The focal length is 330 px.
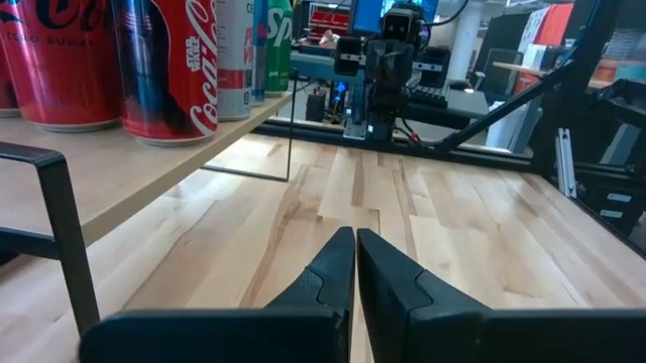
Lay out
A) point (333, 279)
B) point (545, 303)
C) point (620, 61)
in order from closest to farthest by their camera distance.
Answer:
point (333, 279), point (545, 303), point (620, 61)

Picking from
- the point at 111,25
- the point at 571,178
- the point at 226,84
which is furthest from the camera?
the point at 571,178

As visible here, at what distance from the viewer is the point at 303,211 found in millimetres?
464

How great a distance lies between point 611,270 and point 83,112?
0.585 meters

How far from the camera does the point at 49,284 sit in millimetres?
292

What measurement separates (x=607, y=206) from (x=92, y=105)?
0.925m

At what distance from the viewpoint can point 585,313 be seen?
35mm

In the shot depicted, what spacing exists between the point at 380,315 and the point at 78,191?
0.538ft

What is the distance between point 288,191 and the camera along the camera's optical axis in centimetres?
51.5

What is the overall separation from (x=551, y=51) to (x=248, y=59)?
10.790ft

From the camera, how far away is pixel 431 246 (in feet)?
1.376

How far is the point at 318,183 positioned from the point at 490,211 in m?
0.284

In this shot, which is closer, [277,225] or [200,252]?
[200,252]

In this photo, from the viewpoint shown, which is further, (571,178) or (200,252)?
(571,178)

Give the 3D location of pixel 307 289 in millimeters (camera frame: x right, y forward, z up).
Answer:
(-4, 65, -21)

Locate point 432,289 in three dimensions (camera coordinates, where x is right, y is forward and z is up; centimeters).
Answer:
(2.1, 6.5, -2.1)

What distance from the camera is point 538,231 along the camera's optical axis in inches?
19.03

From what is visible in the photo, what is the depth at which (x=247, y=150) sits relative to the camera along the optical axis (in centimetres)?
65.5

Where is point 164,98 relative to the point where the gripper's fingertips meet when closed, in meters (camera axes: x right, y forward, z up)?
(-0.114, 0.099, 0.075)

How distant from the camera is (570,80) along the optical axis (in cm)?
63.6

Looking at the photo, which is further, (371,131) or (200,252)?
(371,131)

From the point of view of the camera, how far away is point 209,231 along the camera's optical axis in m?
0.395

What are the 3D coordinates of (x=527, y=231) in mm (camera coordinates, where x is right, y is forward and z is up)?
(298, 480, -69)

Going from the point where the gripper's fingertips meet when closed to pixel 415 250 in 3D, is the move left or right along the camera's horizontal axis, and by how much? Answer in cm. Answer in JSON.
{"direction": "right", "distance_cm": 10.1}

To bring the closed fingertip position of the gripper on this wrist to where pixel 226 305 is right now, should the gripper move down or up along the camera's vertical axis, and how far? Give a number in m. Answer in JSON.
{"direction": "down", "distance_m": 0.090}

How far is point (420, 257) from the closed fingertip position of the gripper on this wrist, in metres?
0.310

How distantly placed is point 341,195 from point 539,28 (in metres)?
3.674
